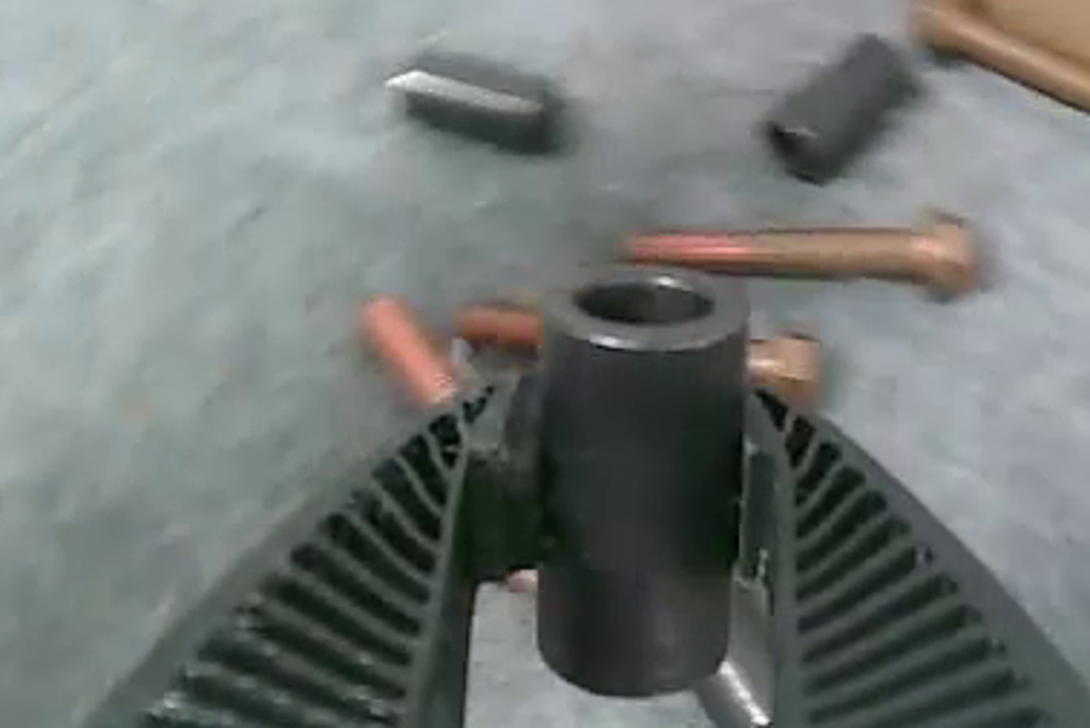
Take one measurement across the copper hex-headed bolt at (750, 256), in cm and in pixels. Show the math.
Actual span ≈ 7.5 cm
Endpoints: (622, 256), (979, 256)
Span in the image = 979 − 622 = 357 px
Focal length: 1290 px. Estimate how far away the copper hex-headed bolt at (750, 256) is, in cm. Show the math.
Depth = focal length × actual span / span in the image = 1290 × 7.5 / 357 = 27.1 cm
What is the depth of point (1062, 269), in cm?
28.4
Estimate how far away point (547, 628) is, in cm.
12.9
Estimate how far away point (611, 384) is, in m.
0.115
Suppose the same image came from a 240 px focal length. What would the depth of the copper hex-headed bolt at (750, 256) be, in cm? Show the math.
Depth = focal length × actual span / span in the image = 240 × 7.5 / 357 = 5.0 cm
